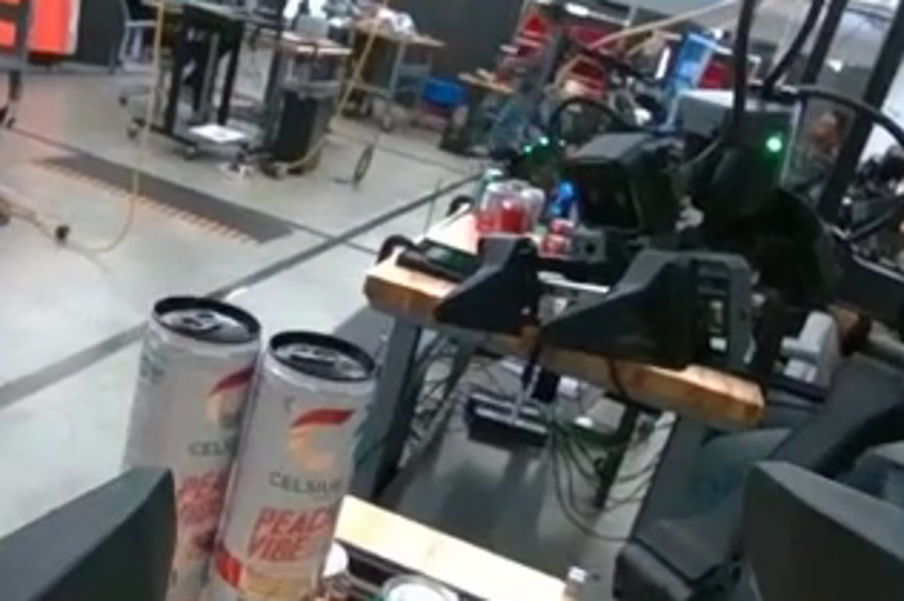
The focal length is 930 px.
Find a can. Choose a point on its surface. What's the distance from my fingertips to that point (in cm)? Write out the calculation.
Where the fingertips would meet: at (469, 510), depth ≈ 11.0 cm
Can: at (195, 367), depth ≈ 43.8 cm
Ahead = object depth - fingertip depth = 43.8 - 11.0 = 32.8 cm
Right of the fingertips ≈ -9.8 cm
Down from the fingertips ≈ -1.0 cm
Straight-line distance = √(ahead² + right² + down²) = √(32.8² + (-9.8)² + (-1.0)²) = 34.2 cm
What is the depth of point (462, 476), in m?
2.71
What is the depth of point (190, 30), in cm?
536.6
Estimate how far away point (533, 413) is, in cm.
295.4
